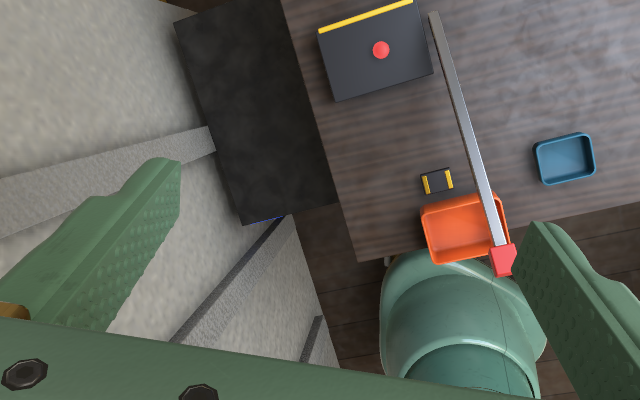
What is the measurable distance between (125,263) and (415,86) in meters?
0.611

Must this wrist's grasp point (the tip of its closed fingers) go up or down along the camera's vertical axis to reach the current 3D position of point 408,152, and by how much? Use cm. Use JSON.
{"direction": "up", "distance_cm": 7.5}

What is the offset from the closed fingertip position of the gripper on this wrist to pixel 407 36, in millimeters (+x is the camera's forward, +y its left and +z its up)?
(472, -105, 222)

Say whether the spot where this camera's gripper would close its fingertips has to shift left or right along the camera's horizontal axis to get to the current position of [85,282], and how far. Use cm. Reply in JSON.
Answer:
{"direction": "left", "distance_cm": 5.6}

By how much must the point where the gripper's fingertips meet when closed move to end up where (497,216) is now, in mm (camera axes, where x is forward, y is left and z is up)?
(363, -184, -12)

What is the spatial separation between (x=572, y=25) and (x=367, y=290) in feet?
3.663

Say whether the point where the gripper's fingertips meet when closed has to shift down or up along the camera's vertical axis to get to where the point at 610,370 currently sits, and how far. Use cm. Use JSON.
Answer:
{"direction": "down", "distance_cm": 3.2}

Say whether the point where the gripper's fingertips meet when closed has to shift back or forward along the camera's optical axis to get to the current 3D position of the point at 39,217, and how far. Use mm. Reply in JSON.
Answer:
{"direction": "forward", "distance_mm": 359}

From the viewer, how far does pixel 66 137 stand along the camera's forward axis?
2.044 feet

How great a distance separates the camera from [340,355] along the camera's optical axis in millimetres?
1662

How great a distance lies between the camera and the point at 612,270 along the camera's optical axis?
143.3cm

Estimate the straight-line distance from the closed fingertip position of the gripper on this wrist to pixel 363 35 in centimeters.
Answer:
53.4

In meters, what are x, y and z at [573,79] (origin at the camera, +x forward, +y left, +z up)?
(0.632, -0.340, 0.162)

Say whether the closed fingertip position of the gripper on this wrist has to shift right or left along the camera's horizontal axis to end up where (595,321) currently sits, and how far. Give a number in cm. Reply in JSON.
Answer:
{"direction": "right", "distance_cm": 5.4}

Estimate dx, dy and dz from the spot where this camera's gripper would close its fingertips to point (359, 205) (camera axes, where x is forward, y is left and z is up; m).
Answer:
(0.572, -0.050, -0.003)

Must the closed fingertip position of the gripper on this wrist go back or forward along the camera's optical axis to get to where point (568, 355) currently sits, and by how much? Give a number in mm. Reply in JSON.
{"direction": "back", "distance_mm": 35}

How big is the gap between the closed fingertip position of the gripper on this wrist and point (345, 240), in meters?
1.406

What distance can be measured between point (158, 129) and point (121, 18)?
0.654ft

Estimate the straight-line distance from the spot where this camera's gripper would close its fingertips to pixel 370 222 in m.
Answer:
0.581

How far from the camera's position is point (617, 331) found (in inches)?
4.13
